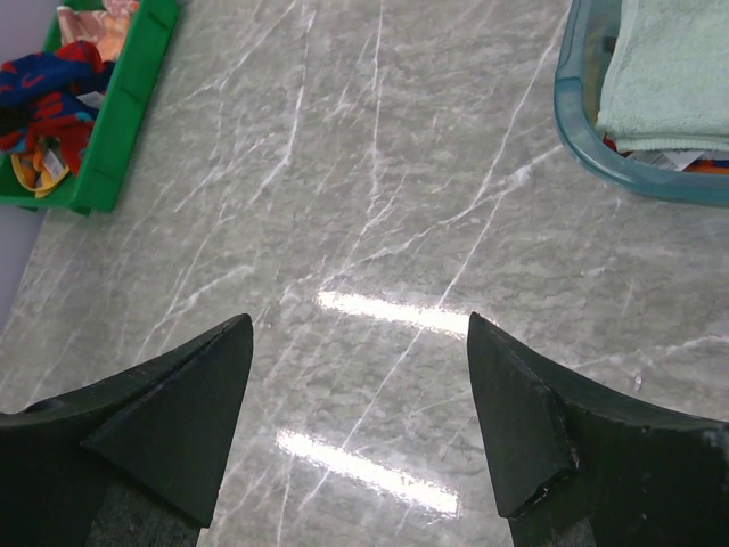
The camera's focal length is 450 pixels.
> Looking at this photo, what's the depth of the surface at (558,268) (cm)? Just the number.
35.2
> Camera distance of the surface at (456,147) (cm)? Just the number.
41.9
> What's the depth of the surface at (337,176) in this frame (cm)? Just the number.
47.3
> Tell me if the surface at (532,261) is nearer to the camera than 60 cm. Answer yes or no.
Yes.
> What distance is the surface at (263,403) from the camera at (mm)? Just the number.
441
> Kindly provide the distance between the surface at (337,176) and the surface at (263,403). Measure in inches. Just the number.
9.6
